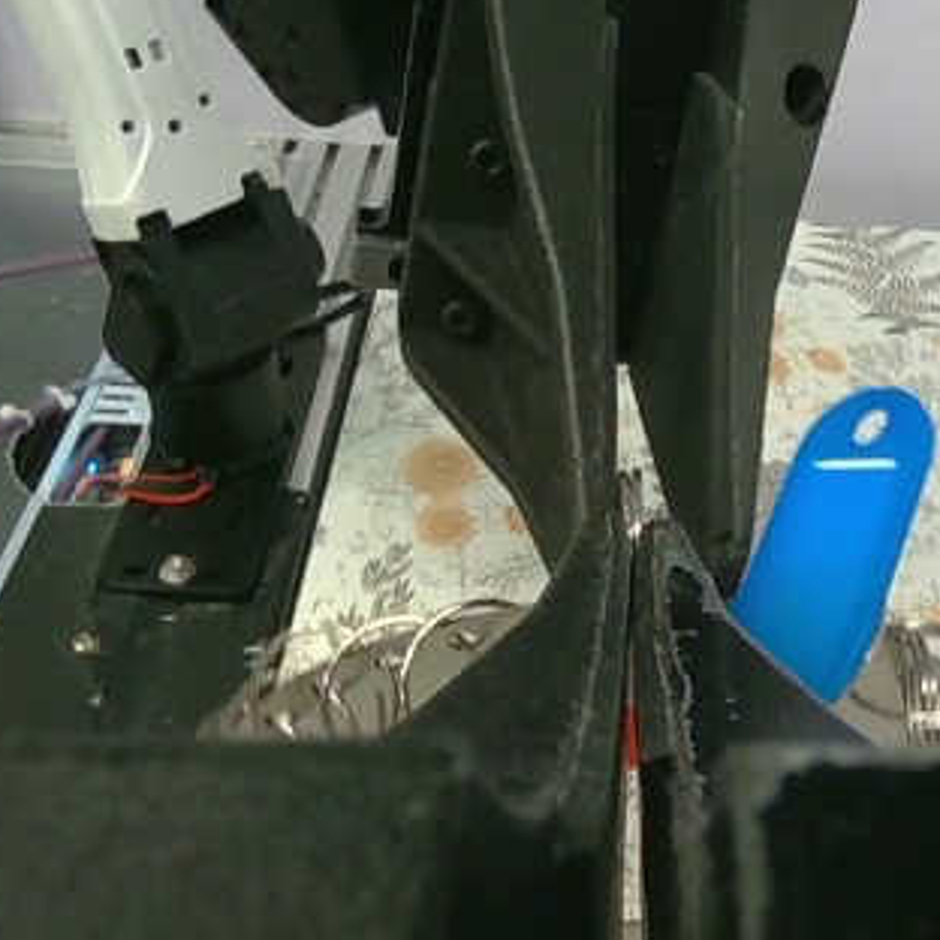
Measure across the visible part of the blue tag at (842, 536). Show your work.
Actual span ≈ 1.8 cm
Opposite edges: (774, 507), (899, 560)
Apparent span = √((899 - 774)² + (560 - 507)²) = 136 px
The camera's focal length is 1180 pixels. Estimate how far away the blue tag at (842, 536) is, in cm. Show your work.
Depth = focal length × actual span / apparent span = 1180 × 1.8 / 136 = 15.6 cm
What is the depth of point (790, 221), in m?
0.182
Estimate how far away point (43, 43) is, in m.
0.451
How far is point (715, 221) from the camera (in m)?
0.176
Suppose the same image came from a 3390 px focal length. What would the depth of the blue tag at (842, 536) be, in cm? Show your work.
Depth = focal length × actual span / apparent span = 3390 × 1.8 / 136 = 44.9 cm
